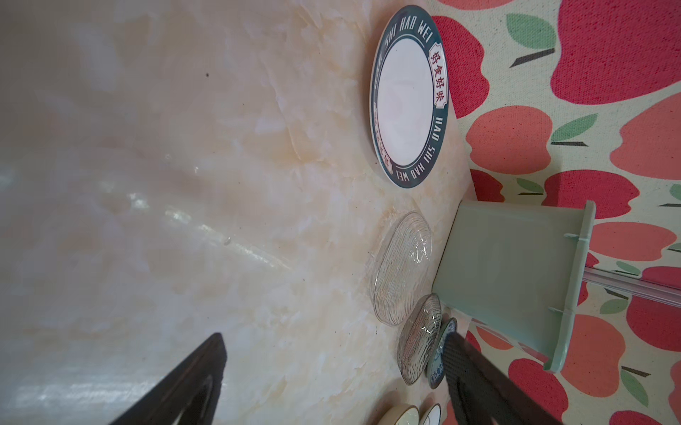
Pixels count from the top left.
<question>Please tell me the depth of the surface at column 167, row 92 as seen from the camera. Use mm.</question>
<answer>128 mm.</answer>
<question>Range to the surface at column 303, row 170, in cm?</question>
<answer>20.1 cm.</answer>
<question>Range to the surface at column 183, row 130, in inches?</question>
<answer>5.4 in.</answer>
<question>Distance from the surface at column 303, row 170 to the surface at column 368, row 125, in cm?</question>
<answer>9.5 cm.</answer>
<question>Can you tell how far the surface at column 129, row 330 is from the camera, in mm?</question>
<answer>133 mm.</answer>
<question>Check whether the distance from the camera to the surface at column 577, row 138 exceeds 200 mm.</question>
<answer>Yes.</answer>
